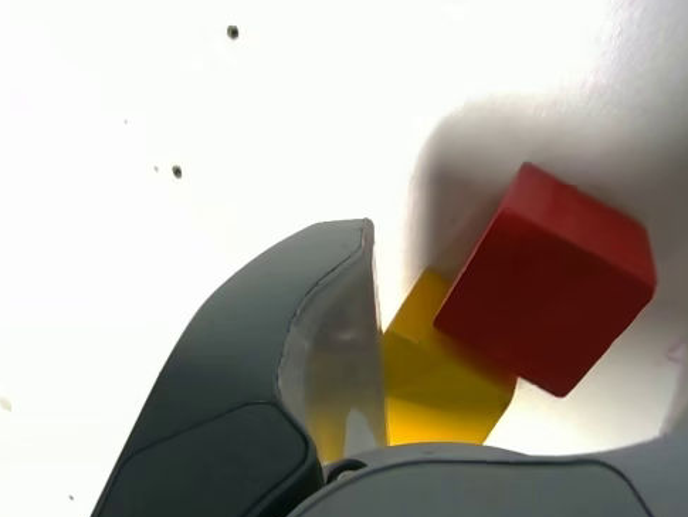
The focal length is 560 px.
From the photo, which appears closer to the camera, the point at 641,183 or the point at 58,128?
the point at 641,183

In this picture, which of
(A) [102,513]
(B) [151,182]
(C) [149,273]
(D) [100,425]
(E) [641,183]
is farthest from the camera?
(D) [100,425]

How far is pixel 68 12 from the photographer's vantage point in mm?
205

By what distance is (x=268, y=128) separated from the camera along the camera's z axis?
0.626 feet

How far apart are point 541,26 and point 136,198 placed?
0.16 m

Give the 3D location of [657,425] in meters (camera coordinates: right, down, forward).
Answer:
(0.104, 0.055, 0.177)

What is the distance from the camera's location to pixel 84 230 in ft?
0.82

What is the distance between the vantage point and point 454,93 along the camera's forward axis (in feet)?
0.53

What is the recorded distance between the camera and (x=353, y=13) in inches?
6.44

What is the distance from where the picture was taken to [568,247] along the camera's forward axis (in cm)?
12.3

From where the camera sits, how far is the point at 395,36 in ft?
0.53

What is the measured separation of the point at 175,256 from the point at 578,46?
0.17 metres

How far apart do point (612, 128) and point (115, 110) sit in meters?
0.17

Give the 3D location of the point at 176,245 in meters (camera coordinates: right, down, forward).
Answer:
(-0.069, -0.005, 0.231)

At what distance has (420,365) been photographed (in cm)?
14.5

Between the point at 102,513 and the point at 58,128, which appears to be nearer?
the point at 102,513

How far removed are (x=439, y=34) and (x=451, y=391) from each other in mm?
99

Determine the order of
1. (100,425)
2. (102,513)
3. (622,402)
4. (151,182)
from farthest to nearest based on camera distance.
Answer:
(100,425), (151,182), (622,402), (102,513)

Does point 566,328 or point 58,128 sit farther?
point 58,128

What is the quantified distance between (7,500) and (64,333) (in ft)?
0.69

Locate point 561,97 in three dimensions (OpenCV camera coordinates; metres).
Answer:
(0.059, -0.044, 0.150)

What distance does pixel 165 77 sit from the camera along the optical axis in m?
0.20

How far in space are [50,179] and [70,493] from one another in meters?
0.23
